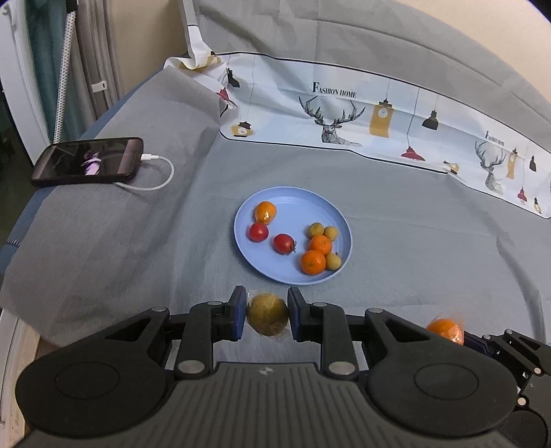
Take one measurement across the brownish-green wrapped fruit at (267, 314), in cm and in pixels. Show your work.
Real size ≈ 2.2 cm
Edge pixels: (267, 293), (267, 336)
Size in pixels = 336 - 293 = 43 px
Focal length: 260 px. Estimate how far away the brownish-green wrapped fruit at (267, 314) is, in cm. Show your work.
Depth = focal length × real size / size in pixels = 260 × 2.2 / 43 = 13.3 cm
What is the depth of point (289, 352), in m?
0.312
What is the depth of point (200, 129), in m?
0.422
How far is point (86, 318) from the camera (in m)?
0.187
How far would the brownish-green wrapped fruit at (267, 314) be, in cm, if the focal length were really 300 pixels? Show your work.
Depth = focal length × real size / size in pixels = 300 × 2.2 / 43 = 15.3 cm
